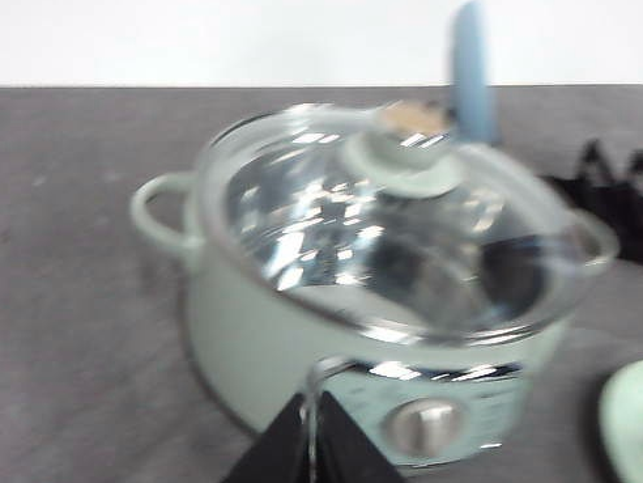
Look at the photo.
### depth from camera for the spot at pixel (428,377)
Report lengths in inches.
11.4 inches or so.

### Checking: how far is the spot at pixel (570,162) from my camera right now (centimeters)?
Roughly 78.9 centimeters.

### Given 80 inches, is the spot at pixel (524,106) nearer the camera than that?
yes

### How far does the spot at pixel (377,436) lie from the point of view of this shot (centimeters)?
Around 30.8 centimeters.

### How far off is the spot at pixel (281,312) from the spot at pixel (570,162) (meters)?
Close to 0.620 meters.

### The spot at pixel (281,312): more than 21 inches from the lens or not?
no

